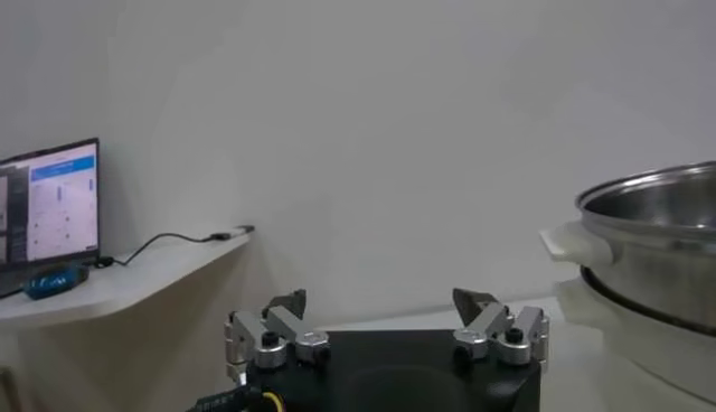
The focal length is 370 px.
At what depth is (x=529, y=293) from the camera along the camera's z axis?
26.62 inches

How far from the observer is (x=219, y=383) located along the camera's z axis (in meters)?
0.82

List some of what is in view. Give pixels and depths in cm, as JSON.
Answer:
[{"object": "laptop", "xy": [50, 202], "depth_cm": 75.1}]

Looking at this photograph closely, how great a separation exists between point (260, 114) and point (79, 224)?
0.42 m

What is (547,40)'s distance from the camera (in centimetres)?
60.3

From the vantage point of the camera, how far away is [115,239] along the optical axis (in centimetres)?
80.8

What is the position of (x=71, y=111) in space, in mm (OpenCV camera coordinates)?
(-611, -214, 777)

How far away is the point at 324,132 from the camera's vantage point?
2.273ft

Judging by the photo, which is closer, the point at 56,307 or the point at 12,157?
the point at 56,307

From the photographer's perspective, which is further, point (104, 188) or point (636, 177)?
point (104, 188)

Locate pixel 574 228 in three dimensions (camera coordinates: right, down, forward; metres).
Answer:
(0.205, 0.016, 0.348)

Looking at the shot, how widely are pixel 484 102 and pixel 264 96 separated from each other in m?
0.40

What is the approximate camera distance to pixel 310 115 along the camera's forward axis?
0.69 m

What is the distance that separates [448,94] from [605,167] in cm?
29.2

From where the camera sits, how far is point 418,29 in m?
0.64

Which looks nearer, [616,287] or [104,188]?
[616,287]

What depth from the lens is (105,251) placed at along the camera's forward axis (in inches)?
32.06

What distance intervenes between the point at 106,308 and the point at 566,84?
732mm
